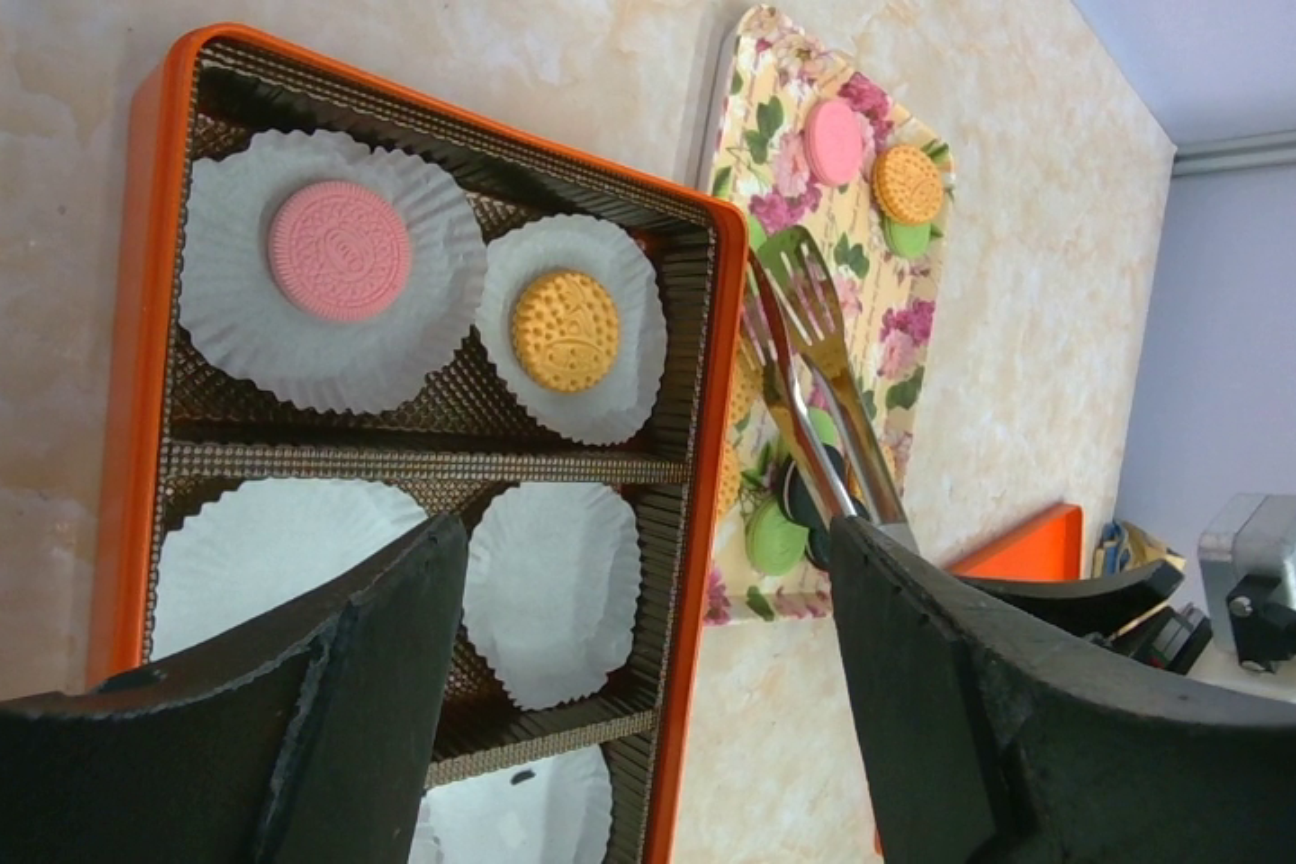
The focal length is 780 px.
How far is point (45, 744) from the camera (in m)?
0.047
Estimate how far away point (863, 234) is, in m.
0.454
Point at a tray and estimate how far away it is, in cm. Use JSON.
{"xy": [204, 432], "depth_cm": 21.2}
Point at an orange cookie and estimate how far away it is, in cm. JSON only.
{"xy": [566, 324], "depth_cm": 30.7}
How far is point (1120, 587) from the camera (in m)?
0.298
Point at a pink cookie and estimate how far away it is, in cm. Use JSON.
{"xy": [337, 243], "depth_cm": 24.7}
